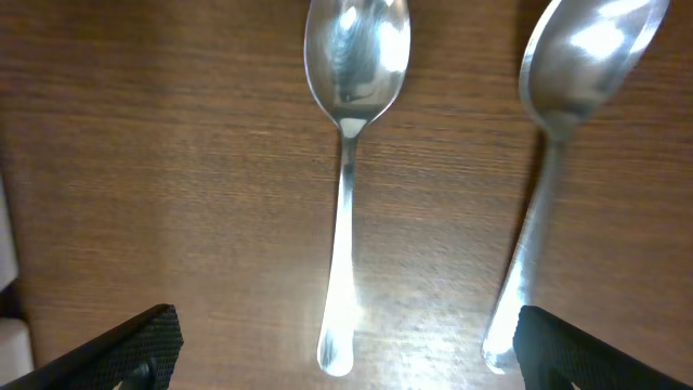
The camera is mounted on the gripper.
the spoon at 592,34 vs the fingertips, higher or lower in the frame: higher
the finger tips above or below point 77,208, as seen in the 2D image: below
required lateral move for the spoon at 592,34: right
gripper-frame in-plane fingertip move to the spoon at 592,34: right: 0.091 meters, up: 0.071 meters
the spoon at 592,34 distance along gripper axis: 0.068 meters
